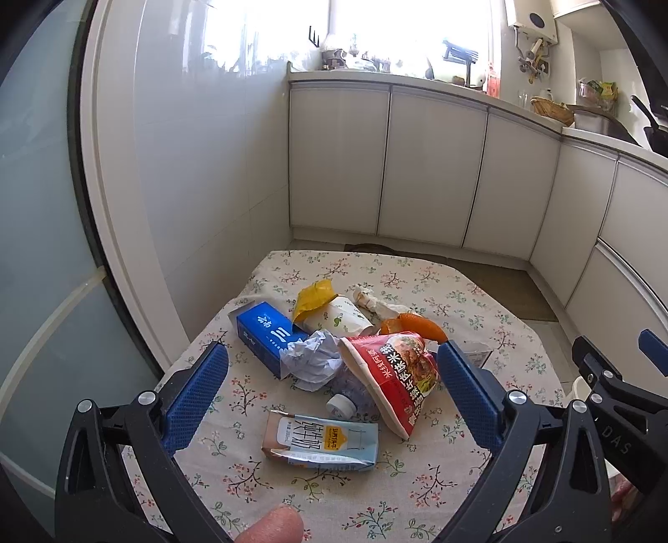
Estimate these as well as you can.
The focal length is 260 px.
<question>closer one? pixel (228, 460) / pixel (510, 272)</question>
<answer>pixel (228, 460)</answer>
<question>Compare the depth of pixel (316, 191) and pixel (426, 91); which is closer to the camera?</question>
<answer>pixel (426, 91)</answer>
<question>I need to know if pixel (455, 123) is closer than 200 cm to the camera.</question>
<answer>yep</answer>
<question>What's the distance between pixel (507, 201) and pixel (426, 91) in centimetres?</question>
<answer>57.4 cm</answer>
<question>How far does pixel (362, 222) lie from the point of view of this shot in centimetres?</question>
<answer>110.4 cm</answer>
<question>How far is pixel (507, 201) from me, looking through this camera in centimetres?</question>
<answer>90.6 cm</answer>
